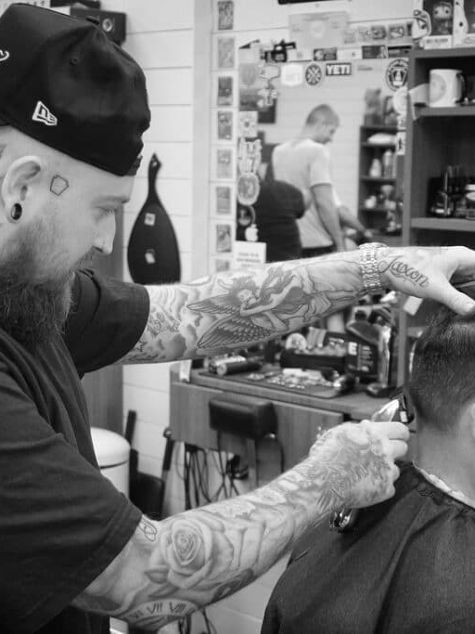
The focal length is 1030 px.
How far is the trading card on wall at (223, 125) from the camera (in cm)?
392.2
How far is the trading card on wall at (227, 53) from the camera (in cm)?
386.7
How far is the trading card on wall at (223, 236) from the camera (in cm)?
399.4
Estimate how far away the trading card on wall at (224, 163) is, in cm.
395.1
